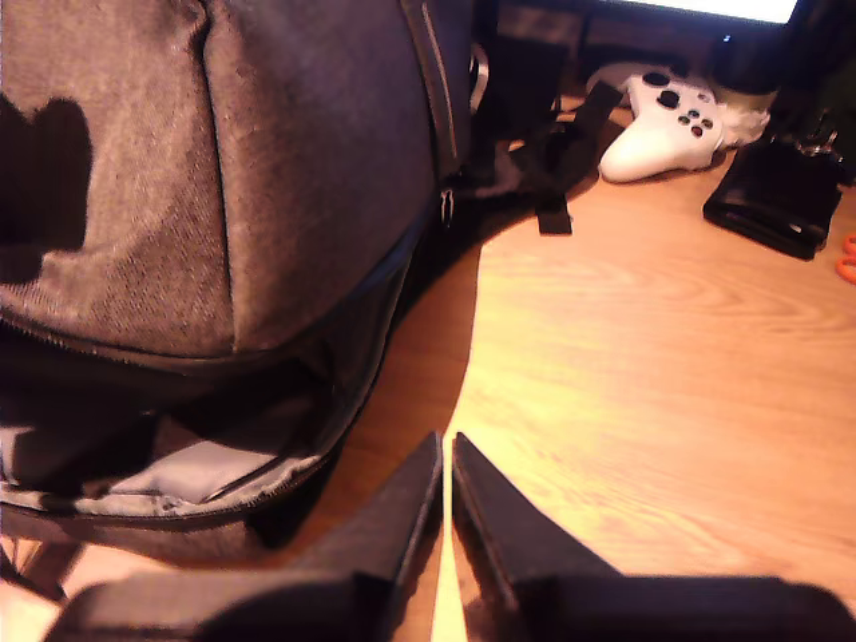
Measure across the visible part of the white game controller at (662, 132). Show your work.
True size ≈ 7.7 cm
Opposite edges: (631, 123), (717, 149)
Size in the image = sqrt((717 - 631)^2 + (149 - 123)^2) = 90 px
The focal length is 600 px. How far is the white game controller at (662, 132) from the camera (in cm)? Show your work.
Depth = focal length * true size / size in the image = 600 * 7.7 / 90 = 51.3 cm
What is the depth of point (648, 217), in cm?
50.7
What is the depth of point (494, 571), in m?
0.08
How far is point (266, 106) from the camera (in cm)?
18.8
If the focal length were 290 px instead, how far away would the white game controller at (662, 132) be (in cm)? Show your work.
Depth = focal length * true size / size in the image = 290 * 7.7 / 90 = 24.8 cm
